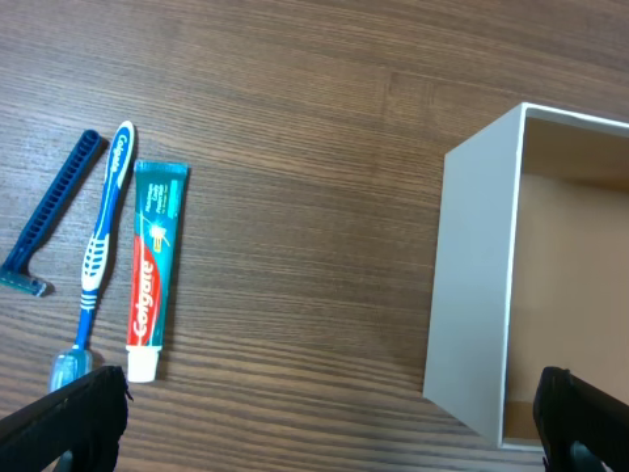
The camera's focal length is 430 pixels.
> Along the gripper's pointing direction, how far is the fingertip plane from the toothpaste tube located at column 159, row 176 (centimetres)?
20.5
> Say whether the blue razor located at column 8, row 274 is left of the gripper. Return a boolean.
True
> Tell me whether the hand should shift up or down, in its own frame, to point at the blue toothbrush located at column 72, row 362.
down
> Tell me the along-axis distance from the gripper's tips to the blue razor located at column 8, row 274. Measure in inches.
5.9
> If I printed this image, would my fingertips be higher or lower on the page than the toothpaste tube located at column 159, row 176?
Lower
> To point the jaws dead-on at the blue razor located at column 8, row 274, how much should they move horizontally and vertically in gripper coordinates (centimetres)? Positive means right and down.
(-19.8, 6.2)
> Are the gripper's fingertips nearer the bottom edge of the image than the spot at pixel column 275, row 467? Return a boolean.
False
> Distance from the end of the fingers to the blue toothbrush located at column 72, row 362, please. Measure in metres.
0.234
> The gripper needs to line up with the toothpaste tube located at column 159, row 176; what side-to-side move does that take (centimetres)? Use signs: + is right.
-11.7
